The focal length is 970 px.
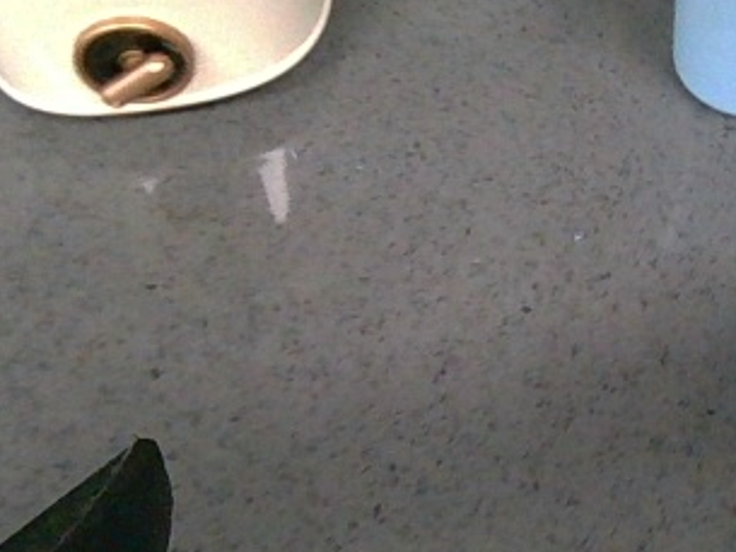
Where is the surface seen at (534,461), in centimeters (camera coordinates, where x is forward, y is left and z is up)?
(29.2, -5.1, -5.7)

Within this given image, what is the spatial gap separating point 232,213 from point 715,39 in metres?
0.180

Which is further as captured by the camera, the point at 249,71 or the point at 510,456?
the point at 249,71

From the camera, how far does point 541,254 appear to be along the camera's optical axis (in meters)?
0.330

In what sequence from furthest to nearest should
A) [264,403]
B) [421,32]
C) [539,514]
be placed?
[421,32] > [264,403] > [539,514]

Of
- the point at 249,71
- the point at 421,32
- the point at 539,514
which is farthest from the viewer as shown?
the point at 421,32

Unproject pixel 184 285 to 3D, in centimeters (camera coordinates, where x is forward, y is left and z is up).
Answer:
(33.8, 6.2, -0.3)

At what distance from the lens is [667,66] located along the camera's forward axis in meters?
0.370

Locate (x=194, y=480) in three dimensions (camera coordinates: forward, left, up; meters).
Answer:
(0.301, 0.053, -0.063)

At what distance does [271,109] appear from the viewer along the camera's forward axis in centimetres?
37.5

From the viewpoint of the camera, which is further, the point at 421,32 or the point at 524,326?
the point at 421,32

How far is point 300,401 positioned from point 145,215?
0.313ft

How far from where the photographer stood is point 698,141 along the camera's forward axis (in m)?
0.349

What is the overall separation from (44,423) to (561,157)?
199 mm

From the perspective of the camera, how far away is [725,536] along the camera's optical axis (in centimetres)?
27.2

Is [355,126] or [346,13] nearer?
[355,126]

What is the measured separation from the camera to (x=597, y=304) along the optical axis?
1.042 ft

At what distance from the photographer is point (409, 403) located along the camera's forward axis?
0.306m

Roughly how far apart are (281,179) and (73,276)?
80 millimetres

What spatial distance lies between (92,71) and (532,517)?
20.6 centimetres

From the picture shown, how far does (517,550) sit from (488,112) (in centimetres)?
16.7

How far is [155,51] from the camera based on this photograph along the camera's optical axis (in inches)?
12.94

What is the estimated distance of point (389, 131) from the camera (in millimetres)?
365
